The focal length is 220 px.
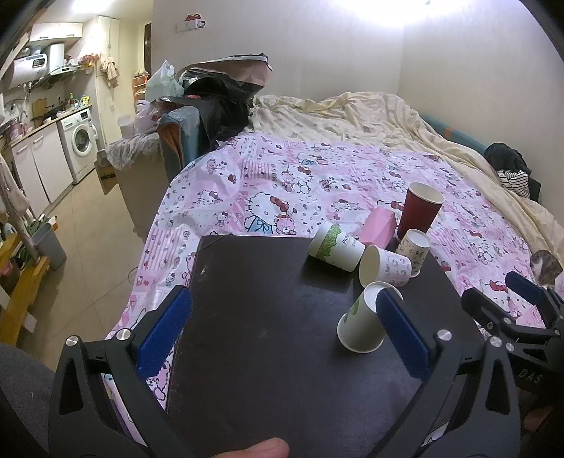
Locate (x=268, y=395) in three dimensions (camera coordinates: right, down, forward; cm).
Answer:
(-1.7, 19.5, 19.4)

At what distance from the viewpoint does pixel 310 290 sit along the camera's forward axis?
0.32m

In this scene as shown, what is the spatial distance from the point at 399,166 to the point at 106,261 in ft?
5.02

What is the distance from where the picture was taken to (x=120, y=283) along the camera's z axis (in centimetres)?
82.1

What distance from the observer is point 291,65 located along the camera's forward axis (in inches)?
51.72

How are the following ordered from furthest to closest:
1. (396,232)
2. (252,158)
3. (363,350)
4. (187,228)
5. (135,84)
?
(135,84)
(252,158)
(396,232)
(187,228)
(363,350)

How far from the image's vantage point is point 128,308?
27.6cm

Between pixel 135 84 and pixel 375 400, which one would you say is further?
pixel 135 84

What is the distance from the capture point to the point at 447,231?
0.44 m

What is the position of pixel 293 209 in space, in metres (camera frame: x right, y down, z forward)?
(0.024, -0.038, 0.493)

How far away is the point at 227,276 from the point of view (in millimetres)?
330

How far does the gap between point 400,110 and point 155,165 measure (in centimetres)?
156.9

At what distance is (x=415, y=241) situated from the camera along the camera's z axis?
33.1 centimetres

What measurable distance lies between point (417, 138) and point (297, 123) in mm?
784

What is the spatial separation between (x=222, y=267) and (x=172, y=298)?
25.7cm

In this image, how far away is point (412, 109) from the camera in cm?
131.1

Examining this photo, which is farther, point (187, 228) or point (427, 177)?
point (427, 177)
